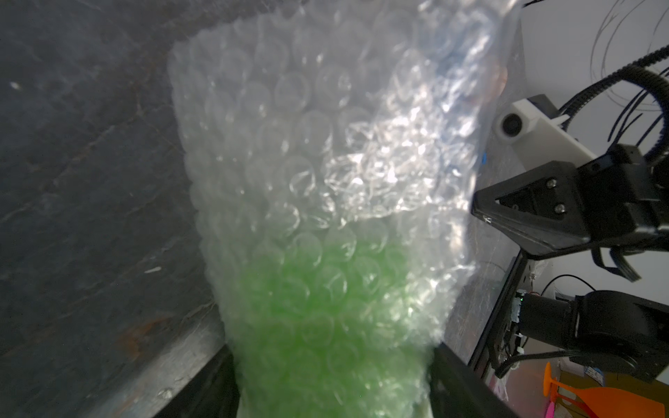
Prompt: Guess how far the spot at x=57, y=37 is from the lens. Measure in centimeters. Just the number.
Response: 8.0

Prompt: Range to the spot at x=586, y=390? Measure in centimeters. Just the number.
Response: 53.0

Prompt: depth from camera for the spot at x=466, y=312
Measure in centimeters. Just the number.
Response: 28.7

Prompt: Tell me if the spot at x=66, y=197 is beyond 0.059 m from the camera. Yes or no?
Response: Yes

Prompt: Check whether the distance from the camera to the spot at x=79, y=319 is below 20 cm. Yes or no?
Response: Yes

